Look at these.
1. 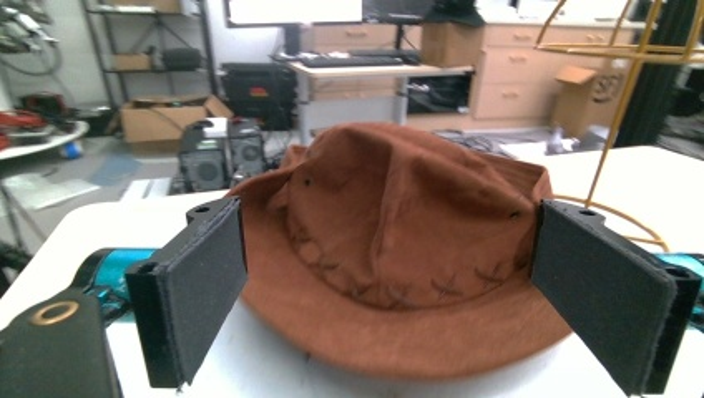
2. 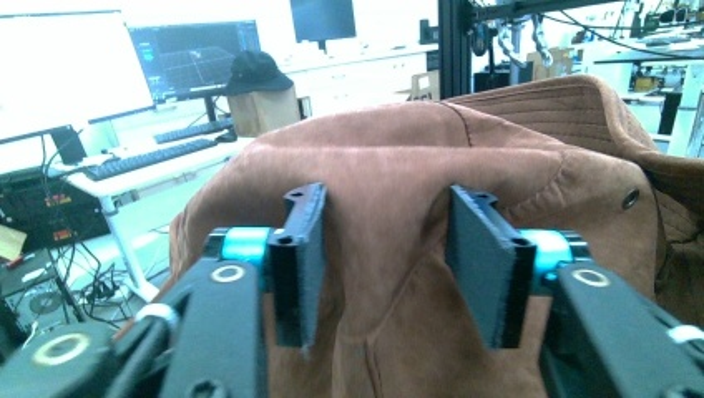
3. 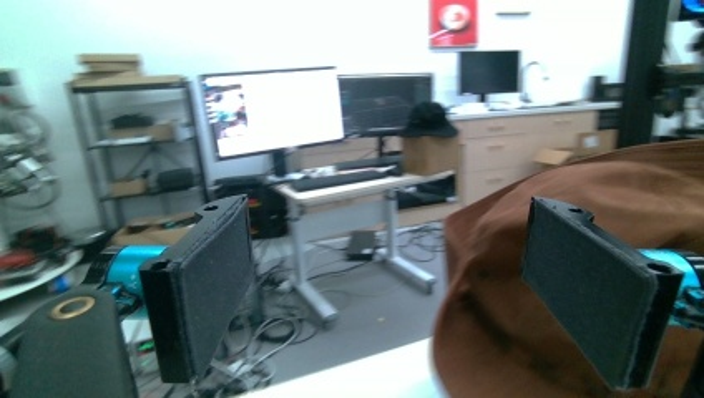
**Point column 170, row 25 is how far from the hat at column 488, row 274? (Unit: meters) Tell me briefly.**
That's roughly 2.987m.

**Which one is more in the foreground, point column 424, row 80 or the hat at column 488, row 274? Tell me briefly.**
The hat at column 488, row 274 is closer to the camera.

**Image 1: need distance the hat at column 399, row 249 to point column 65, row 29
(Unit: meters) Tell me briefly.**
About 3.156m apart.

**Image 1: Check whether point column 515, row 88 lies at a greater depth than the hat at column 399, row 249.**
yes

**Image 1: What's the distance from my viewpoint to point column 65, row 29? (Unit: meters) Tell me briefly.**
About 2.426m.

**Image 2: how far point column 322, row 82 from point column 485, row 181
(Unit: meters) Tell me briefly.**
It's about 2.782m.

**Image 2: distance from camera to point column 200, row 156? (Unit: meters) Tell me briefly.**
1.278m, roughly.

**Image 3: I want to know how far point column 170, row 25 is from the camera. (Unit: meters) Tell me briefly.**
Depth: 2.582m.

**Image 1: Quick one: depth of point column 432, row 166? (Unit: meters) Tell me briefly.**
Around 0.273m.

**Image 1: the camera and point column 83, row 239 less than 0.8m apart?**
yes

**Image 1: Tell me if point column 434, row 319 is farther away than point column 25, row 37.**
no

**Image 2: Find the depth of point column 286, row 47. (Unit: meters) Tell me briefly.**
Roughly 2.955m from the viewpoint.

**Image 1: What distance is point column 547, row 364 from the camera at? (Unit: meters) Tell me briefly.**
Roughly 0.234m.

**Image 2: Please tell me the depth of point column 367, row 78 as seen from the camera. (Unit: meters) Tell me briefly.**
Looks like 2.984m.

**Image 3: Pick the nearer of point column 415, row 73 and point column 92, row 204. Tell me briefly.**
Point column 415, row 73 is closer to the camera.

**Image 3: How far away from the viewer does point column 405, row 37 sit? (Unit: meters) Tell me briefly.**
Roughly 3.085m.

